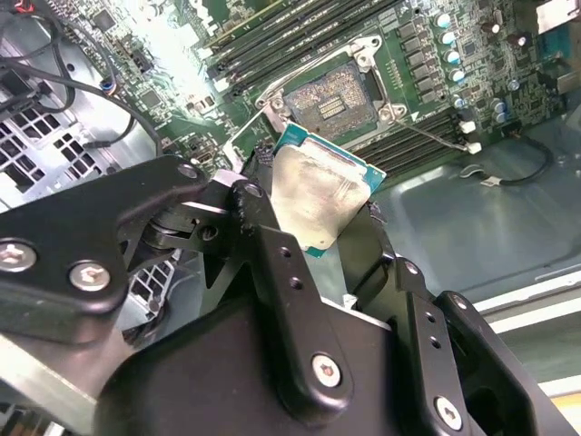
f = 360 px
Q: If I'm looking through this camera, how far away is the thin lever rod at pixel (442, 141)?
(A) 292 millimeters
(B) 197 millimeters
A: A
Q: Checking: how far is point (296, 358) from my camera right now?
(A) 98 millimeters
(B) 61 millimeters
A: B
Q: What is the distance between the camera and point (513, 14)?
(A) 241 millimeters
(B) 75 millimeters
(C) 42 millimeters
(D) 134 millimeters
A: A
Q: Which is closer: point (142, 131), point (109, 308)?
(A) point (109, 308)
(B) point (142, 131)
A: A
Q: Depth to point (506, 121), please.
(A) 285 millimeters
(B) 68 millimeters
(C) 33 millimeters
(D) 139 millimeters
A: A
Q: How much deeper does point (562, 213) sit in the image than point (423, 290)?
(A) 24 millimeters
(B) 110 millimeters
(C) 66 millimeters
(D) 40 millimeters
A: B
